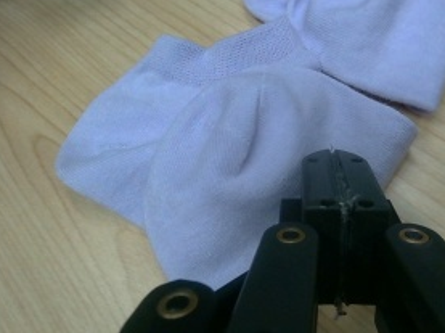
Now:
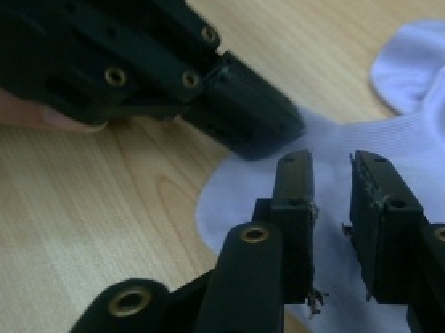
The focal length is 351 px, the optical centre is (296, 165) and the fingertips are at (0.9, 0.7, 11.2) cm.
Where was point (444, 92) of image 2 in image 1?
out of view
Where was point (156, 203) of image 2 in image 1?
[32, 160]
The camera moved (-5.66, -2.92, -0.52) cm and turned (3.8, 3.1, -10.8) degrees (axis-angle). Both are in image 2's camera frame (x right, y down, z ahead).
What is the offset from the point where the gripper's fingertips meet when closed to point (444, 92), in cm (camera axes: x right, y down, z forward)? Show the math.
In image 1: out of view, so can't triangulate
Depth ≈ 15.5 cm
Right of the camera = (x - centre x) * depth / focal length = (444 - 296) * 15.5 / 351 = 6.5 cm
Down from the camera = (y - centre y) * depth / focal length = (92 - 165) * 15.5 / 351 = -3.2 cm
From the fingertips = (right, down, depth) - fingertips = (6.5, -3.2, 15.5) - (0.9, 0.7, 11.2) = (5.6, -3.9, 4.3) cm
If I closed now, would that point be between the fingertips? no
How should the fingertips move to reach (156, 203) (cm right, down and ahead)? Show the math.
In image 1: (32, 160)
Lens distortion: small
Corrected for the turn = (32, 160) rotated by (-3.8, -3.1, 10.8) degrees = (6, 130)
Shift in x = 6 - 156 = -150 px
Pixels from centre = 6 - 296 = -290 px
Depth = (focal length * move right - pixels from centre * move ahead) / shift = (351 * (-5.66) - (-290) * (-0.52)) / (-150) = (-1986.66 - 150.8) / (-150) = -2137.46 / (-150) = 14.2 cm
Right of the camera = (x - centre x) * depth / focal length = (156 - 296) * 14.2 / 351 = -5.7 cm
Down from the camera = (y - centre y) * depth / focal length = (203 - 165) * 14.2 / 351 = 1.5 cm
From the fingertips = (right, down, depth) - fingertips = (-5.7, 1.5, 14.2) - (0.9, 0.7, 11.2) = (-6.6, 0.8, 3.0) cm
If I closed now, would that point be between the fingertips? no
